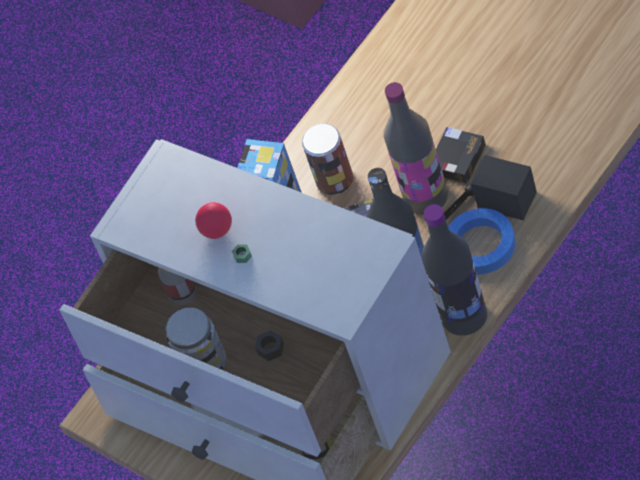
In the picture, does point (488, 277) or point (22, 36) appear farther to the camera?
point (22, 36)

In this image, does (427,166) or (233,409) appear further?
(427,166)

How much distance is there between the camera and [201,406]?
14.669 feet

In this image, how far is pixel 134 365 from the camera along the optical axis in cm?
448.0

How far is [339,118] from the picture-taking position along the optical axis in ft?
16.259

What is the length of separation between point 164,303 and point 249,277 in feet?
0.811

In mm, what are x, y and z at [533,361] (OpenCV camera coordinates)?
(400, 228, 5413)

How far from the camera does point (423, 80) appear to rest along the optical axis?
496.5cm

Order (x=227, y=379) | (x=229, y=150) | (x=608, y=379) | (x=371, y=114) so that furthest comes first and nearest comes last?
(x=229, y=150) → (x=608, y=379) → (x=371, y=114) → (x=227, y=379)

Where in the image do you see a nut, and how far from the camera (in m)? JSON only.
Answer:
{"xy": [239, 250], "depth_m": 4.422}

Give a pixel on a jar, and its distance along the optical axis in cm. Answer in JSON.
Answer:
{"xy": [195, 337], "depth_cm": 441.4}

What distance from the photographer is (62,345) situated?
18.531 feet

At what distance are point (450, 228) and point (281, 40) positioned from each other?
130.4 centimetres

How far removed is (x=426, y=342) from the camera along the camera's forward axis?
4.550m

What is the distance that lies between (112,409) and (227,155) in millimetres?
1256

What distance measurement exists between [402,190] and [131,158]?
121.5cm

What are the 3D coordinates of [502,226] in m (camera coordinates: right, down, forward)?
(0.299, -0.022, 4.735)

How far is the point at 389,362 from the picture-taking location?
14.603 feet

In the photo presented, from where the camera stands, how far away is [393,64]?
16.394 feet
